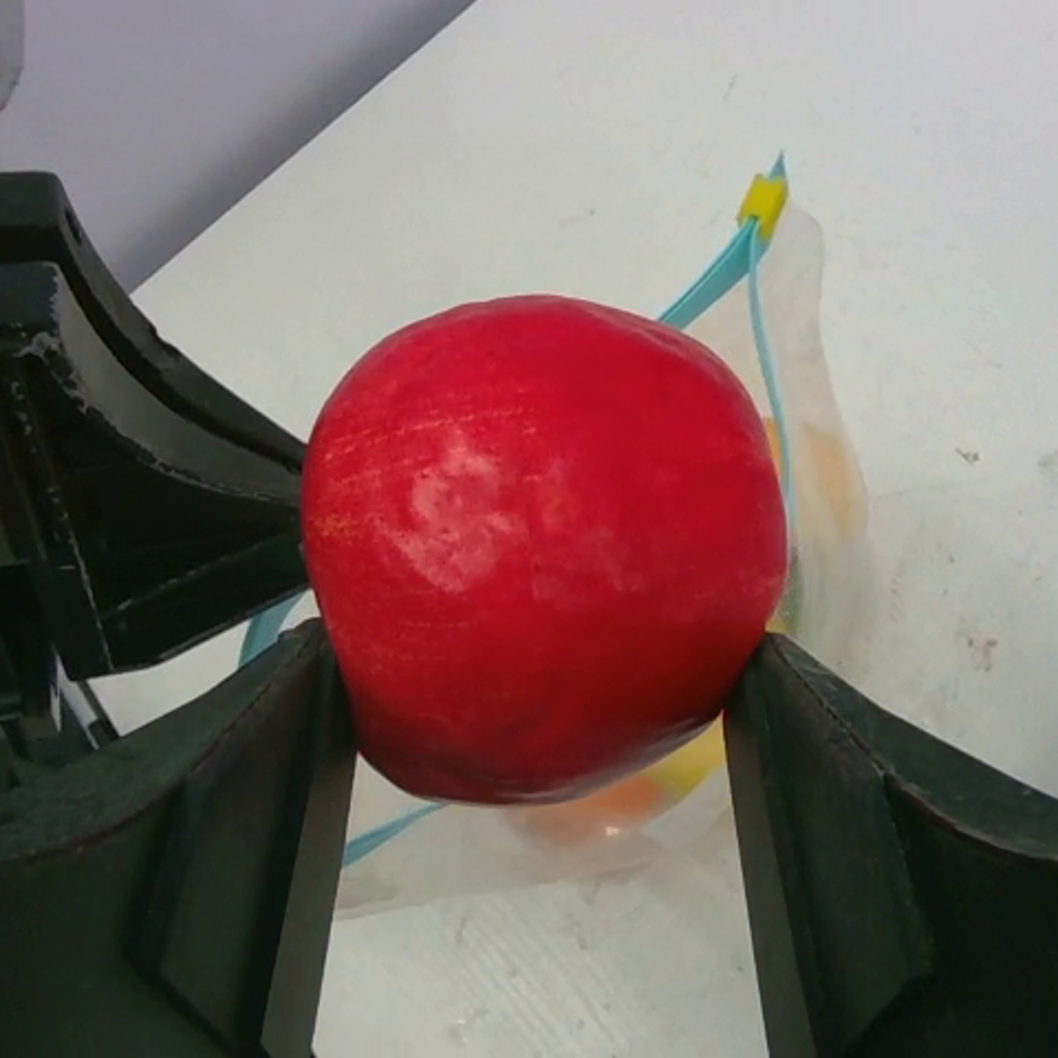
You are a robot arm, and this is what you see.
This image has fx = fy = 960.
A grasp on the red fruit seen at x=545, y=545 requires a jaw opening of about 2.5 inches.
